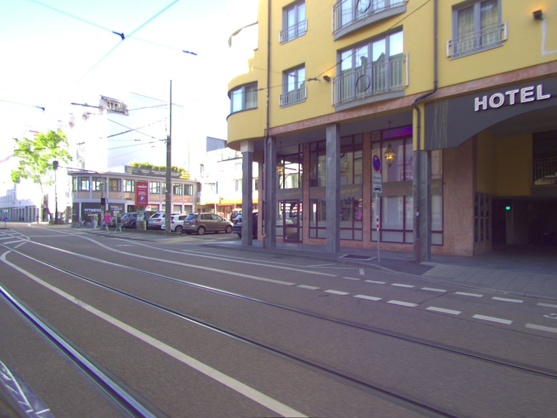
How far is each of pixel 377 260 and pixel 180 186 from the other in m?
44.5

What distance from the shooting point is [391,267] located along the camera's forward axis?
10.3m

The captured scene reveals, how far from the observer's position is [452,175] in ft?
42.1

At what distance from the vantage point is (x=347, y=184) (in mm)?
15985

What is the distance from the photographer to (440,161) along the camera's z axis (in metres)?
13.2

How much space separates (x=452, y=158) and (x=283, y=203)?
946 centimetres

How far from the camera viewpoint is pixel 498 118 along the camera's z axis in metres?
9.45

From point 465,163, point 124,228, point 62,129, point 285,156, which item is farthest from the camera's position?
point 62,129

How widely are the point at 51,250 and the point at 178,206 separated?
35.9m

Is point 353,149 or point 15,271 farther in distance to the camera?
point 353,149

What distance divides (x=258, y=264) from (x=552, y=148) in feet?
57.3

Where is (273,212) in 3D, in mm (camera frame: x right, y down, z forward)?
(-221, 146, 15755)

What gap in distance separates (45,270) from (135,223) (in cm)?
2047

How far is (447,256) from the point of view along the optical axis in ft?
41.9

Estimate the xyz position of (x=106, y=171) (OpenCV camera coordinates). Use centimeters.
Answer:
(-2419, -509, 4962)

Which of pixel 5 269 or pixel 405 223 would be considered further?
pixel 405 223

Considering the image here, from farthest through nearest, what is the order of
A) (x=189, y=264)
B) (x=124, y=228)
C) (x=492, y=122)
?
1. (x=124, y=228)
2. (x=189, y=264)
3. (x=492, y=122)

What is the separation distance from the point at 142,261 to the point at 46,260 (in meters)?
3.41

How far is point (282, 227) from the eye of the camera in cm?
1911

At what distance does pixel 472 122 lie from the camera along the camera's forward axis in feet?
32.4

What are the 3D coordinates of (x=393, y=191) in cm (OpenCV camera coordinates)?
(486, -73, 1446)

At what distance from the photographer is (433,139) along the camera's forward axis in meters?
10.6
